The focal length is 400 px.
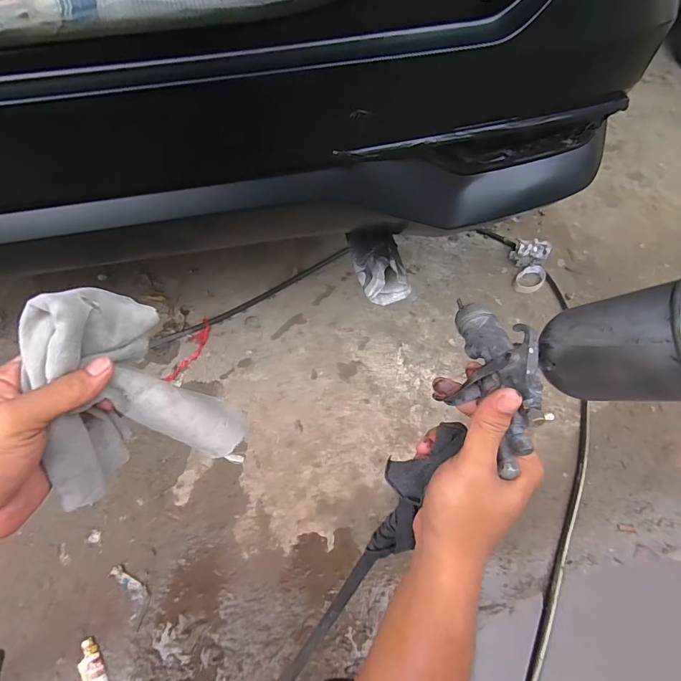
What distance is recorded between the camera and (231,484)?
0.78 meters

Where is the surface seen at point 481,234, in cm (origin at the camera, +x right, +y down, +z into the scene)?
(42.0, -31.7, 119.1)

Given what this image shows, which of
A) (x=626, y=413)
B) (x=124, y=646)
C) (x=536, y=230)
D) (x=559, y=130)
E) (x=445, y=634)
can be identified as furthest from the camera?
(x=536, y=230)

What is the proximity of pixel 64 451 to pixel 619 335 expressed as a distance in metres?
0.39

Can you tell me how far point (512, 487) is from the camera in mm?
277

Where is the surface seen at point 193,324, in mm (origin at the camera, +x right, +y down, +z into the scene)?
(-376, -41, 1024)

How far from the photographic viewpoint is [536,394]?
279mm

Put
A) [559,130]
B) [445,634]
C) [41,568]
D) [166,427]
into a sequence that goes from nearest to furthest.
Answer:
[445,634]
[166,427]
[559,130]
[41,568]

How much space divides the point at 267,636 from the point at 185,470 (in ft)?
1.09

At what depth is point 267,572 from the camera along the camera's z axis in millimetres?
691

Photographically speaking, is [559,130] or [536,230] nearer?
[559,130]

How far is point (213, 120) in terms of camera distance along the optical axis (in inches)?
29.51

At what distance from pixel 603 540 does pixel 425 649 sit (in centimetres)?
64.2

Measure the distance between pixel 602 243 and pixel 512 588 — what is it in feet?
3.20

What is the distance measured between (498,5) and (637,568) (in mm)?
890

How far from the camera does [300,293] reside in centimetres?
106.2

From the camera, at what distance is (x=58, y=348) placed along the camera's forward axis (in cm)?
26.6

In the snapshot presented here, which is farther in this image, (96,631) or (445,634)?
(96,631)

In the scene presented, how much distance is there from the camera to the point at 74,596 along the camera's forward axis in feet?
2.23

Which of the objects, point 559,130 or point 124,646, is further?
point 124,646

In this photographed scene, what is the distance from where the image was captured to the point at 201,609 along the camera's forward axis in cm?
66.8

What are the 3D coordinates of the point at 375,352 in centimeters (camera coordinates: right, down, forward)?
(8.2, 2.8, 94.8)

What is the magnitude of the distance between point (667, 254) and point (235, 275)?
1191 mm
